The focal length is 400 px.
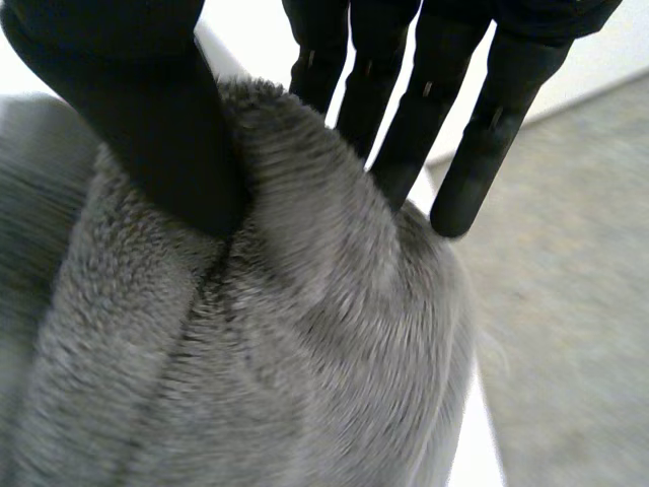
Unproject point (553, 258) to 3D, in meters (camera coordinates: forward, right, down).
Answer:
(0.692, 0.405, 0.031)

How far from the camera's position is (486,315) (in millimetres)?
712

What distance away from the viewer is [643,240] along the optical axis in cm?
62.7

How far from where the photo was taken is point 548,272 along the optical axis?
68.6 centimetres

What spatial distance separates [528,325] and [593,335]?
0.091 metres

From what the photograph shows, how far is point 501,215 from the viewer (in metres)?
0.781

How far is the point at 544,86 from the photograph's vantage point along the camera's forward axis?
753 millimetres

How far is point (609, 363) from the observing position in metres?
0.581

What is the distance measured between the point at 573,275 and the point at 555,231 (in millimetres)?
89

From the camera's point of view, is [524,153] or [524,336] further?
[524,153]

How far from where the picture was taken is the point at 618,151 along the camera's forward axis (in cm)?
71.1

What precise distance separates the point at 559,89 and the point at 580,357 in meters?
0.498

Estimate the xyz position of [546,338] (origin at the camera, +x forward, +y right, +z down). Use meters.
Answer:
(0.643, 0.365, 0.159)

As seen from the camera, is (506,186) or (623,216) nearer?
(623,216)

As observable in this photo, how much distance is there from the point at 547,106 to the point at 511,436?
0.621 meters

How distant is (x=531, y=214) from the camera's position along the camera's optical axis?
0.748 metres

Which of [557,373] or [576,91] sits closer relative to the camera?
[557,373]

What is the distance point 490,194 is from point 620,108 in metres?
0.276

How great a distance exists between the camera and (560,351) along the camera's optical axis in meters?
0.622

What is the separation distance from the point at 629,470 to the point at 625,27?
2.234ft

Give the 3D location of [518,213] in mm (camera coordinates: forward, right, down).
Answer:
(763, 379, -51)
